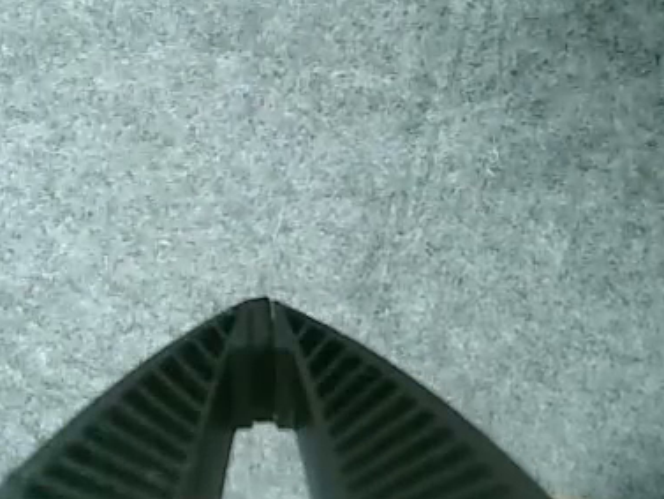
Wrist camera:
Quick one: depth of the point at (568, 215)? about 23.4 centimeters
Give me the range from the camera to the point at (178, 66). about 23.8 centimeters
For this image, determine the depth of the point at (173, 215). about 24.9 centimeters
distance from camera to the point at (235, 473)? about 26.4 centimeters
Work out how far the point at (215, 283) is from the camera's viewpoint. about 25.2 centimeters
